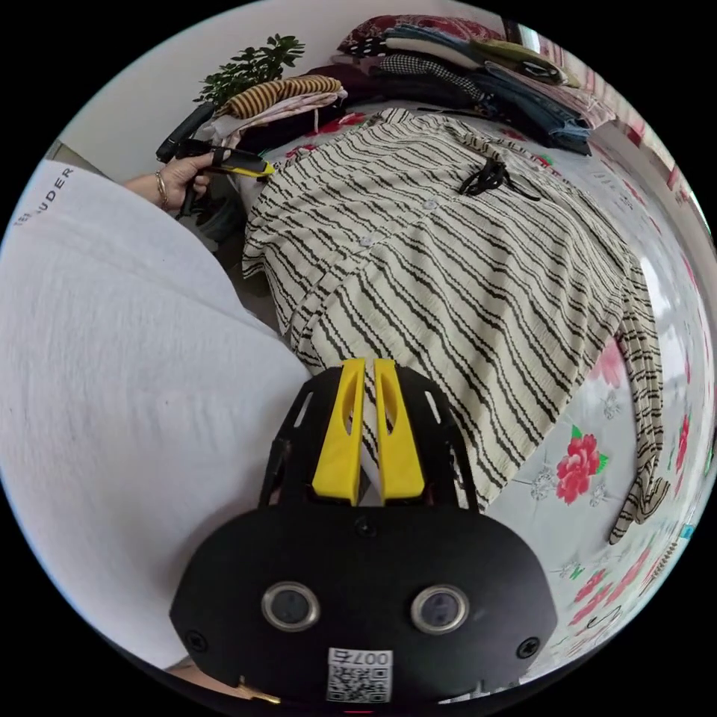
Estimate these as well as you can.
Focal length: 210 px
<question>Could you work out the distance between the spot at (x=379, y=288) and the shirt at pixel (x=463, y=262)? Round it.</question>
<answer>Around 13 centimetres, point to point.</answer>
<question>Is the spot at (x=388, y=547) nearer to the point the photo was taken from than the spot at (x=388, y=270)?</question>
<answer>yes</answer>
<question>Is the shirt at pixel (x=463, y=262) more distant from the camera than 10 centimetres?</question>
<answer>yes</answer>
